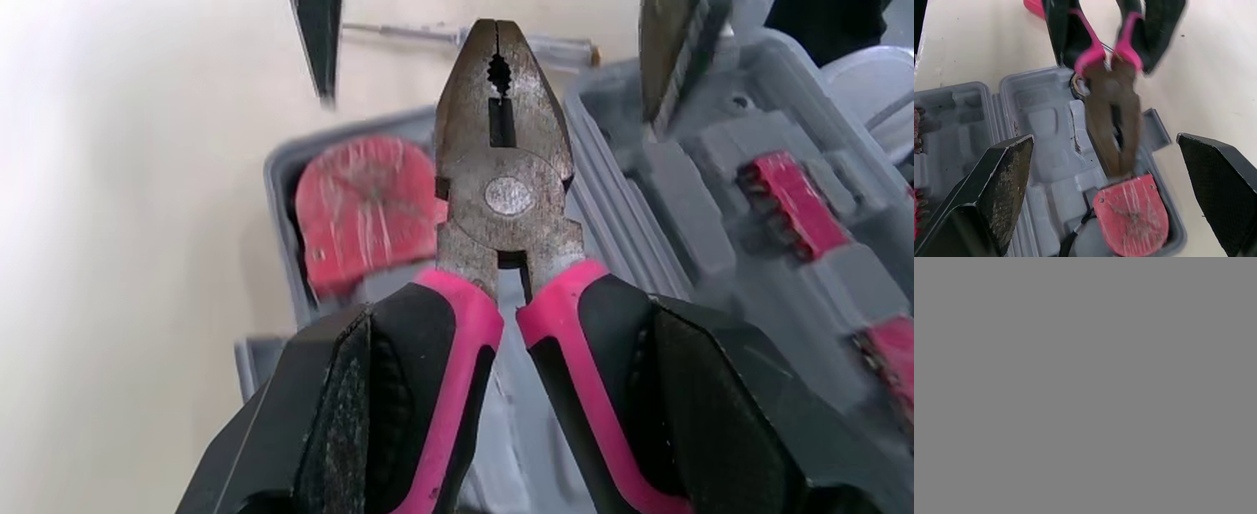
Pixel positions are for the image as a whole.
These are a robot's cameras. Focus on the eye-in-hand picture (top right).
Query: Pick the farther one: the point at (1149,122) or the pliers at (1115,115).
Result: The more distant is the point at (1149,122).
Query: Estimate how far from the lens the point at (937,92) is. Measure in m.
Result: Roughly 0.192m.
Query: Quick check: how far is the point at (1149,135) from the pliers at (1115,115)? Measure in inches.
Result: Best guess: 4.7in.
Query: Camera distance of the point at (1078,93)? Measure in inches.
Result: I'd say 8.7in.
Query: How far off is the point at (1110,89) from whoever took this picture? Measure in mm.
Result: It's about 104mm away.
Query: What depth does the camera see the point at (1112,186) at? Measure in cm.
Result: Maybe 18.3cm.
